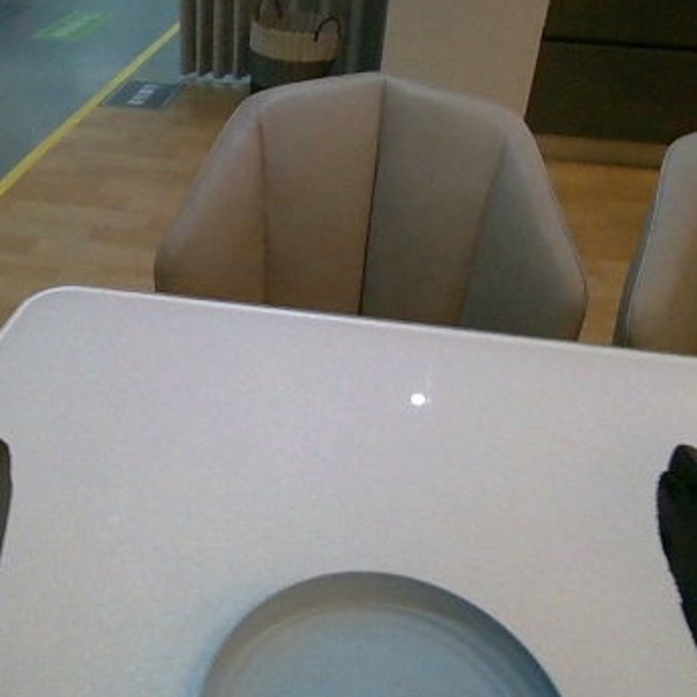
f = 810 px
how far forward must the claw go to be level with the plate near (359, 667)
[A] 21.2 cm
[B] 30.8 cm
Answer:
A
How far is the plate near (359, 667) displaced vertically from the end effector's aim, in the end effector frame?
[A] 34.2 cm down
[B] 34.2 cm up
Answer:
A
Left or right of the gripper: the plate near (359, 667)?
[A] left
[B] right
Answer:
B
